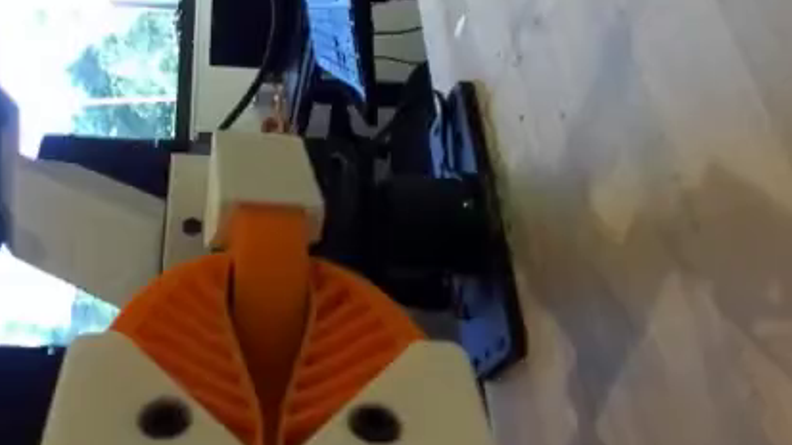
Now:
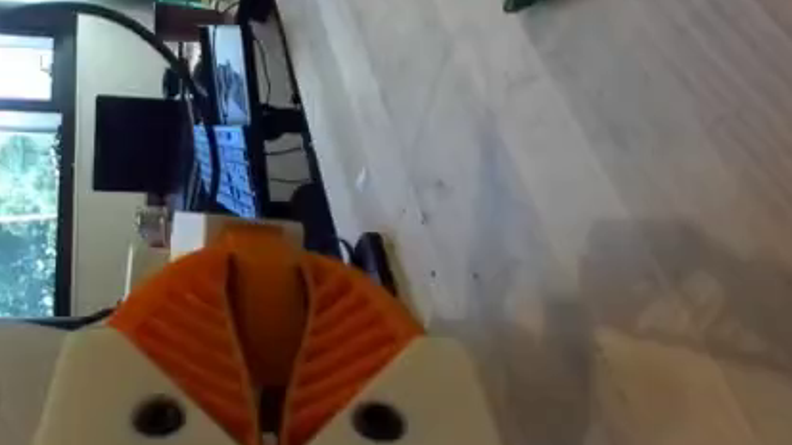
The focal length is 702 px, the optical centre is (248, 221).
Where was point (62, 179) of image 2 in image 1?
[181, 55]
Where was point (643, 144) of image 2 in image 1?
out of view
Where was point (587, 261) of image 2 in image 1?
[675, 87]
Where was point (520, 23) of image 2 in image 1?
out of view
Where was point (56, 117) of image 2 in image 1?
out of view
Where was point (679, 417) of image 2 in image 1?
[745, 241]
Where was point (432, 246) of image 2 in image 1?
[523, 90]
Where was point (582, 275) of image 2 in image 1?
[667, 102]
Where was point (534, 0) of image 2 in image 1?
out of view
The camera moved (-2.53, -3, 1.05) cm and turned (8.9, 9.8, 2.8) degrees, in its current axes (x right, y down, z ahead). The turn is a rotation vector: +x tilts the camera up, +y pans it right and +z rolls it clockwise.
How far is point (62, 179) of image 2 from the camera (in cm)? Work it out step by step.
In image 1: (181, 55)
Lens distortion: small
Without the rotation = (181, 55) rotated by (-8.9, -9.8, -2.8) degrees = (54, 170)
Disparity in y = 170 - 179 = -9 px, too small to triangulate
Estimated depth ≈ 223.2 cm
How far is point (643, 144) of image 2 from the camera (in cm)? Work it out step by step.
In image 1: out of view, so can't triangulate
Estimated depth ≈ 25.8 cm
